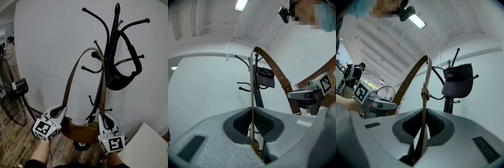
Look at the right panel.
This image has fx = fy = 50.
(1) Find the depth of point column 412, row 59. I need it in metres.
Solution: The camera is 2.640 m from point column 412, row 59.
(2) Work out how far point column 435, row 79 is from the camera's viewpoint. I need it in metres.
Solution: Estimated at 0.883 m.
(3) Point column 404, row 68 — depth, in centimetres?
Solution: I'd say 344.7 cm.
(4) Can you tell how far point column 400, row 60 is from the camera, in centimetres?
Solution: 297.4 cm or so.
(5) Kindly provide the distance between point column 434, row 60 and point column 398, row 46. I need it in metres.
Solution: Roughly 2.289 m in a straight line.
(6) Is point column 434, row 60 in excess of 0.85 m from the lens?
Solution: yep
